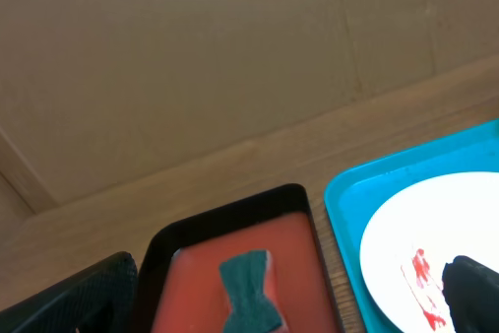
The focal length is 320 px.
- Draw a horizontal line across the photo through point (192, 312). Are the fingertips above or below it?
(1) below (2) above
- (2) above
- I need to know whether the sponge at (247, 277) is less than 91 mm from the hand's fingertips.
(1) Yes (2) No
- (2) No
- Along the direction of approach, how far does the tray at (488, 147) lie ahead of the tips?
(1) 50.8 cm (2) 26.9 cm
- (2) 26.9 cm
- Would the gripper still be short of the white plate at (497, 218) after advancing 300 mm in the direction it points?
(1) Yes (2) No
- (2) No
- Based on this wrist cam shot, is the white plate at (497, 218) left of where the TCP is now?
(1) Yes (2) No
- (2) No
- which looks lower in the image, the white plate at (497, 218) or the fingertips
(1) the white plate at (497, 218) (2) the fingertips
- (2) the fingertips
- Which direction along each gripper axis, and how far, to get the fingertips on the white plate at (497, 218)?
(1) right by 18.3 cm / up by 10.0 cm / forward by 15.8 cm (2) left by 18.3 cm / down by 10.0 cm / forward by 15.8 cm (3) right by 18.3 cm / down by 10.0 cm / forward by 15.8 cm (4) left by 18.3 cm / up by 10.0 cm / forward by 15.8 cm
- (3) right by 18.3 cm / down by 10.0 cm / forward by 15.8 cm
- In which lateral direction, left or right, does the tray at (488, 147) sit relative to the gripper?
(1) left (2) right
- (2) right
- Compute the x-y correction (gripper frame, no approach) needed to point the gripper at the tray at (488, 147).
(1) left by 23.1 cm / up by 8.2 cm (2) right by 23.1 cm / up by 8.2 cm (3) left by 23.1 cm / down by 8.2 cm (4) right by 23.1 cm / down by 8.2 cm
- (4) right by 23.1 cm / down by 8.2 cm
